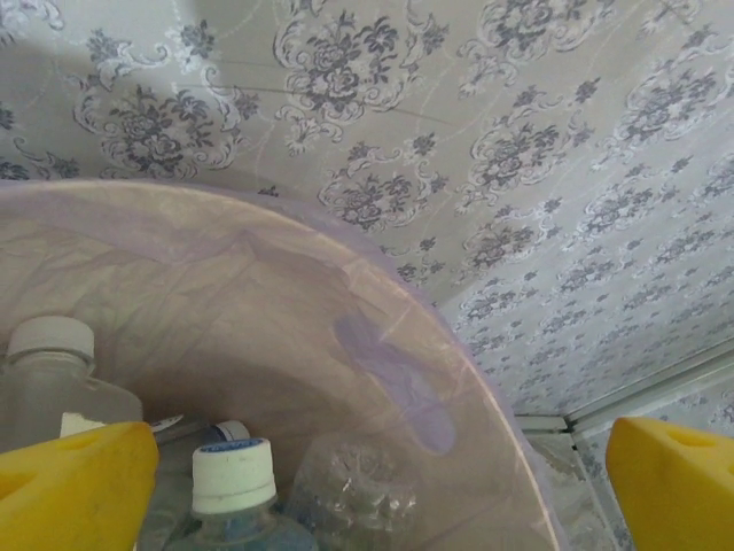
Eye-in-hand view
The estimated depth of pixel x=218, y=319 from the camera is 9.5 inches.
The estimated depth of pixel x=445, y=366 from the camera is 8.6 inches.
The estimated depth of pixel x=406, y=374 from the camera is 9.1 inches.
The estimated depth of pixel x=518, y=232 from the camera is 12.5 inches.
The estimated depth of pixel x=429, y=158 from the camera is 9.6 inches.
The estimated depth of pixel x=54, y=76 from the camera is 6.7 inches.
